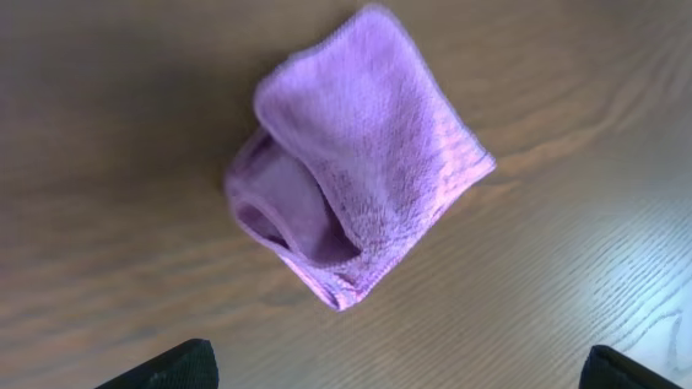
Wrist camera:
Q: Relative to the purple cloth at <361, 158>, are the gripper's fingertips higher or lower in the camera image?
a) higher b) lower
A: b
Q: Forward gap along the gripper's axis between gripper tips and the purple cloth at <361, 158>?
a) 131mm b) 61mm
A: a
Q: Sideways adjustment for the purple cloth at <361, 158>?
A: left 18mm
